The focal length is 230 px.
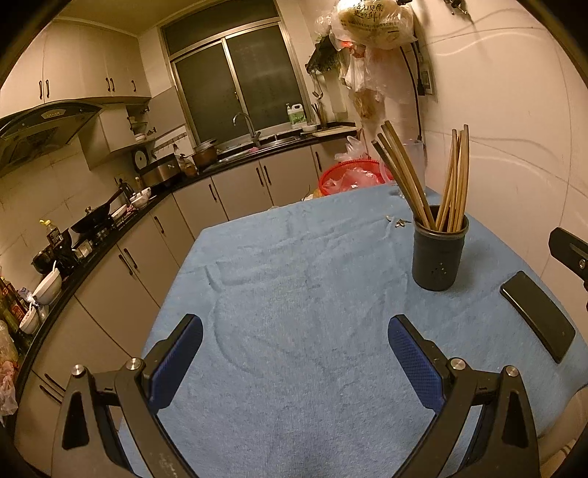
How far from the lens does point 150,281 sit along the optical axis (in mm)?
1113

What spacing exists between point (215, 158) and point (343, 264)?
1.82 metres

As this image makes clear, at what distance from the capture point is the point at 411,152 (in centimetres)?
45.2

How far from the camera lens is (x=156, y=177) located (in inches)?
54.89

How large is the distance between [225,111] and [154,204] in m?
1.14

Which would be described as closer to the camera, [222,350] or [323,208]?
[222,350]

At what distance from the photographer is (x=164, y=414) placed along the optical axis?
20.6 centimetres

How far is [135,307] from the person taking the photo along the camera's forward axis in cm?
92.9

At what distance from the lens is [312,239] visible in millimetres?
474

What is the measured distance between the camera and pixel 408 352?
83 millimetres

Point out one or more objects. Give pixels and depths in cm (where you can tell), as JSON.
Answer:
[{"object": "dark round holder", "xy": [437, 257], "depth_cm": 24.8}, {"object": "flat black slab", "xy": [537, 316]}, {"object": "blue cloth", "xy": [312, 294], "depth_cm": 34.3}, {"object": "red basket", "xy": [349, 177], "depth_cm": 77.2}]

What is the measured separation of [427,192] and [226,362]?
61.9cm

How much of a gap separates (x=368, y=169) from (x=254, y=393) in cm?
100.2

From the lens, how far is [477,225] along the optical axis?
1.193 feet

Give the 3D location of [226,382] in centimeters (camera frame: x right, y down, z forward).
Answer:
(-8.5, 16.6, 24.3)

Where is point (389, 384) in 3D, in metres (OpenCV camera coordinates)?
(0.104, 0.143, 0.197)

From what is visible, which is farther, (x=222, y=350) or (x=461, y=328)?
(x=222, y=350)
